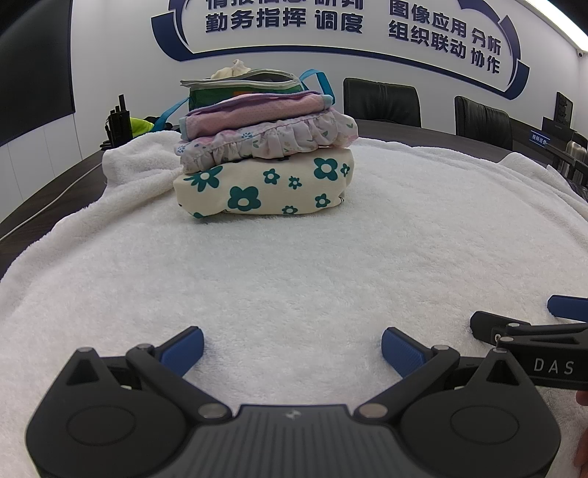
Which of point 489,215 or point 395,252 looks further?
point 489,215

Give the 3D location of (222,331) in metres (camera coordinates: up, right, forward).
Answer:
(-0.039, -0.042, 0.155)

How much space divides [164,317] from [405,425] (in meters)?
0.16

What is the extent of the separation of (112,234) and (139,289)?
10.7 cm

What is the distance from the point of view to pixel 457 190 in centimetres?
34.8

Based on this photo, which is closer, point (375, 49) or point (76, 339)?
point (76, 339)

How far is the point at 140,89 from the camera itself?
179.1 cm

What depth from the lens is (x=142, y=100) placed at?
1.86 meters

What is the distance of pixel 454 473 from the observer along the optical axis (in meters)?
0.03

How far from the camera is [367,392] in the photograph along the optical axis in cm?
12.6

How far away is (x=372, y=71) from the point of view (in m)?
1.89

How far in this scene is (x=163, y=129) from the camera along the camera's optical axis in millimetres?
587

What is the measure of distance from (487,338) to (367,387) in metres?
0.08

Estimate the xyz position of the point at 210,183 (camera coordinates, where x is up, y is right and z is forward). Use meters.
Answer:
(0.074, -0.076, 0.230)

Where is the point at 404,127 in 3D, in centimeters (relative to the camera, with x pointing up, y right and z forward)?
(46.8, 37.7, 78.4)

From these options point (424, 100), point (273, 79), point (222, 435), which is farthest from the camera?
point (424, 100)

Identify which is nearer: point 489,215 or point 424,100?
point 489,215

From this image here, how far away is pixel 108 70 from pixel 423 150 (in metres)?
2.68

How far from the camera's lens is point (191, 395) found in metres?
0.06

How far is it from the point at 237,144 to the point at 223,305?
14.5cm

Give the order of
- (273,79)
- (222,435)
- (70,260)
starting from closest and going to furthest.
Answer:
(222,435)
(70,260)
(273,79)

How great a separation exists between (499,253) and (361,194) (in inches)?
6.93

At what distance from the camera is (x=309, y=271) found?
0.661 ft
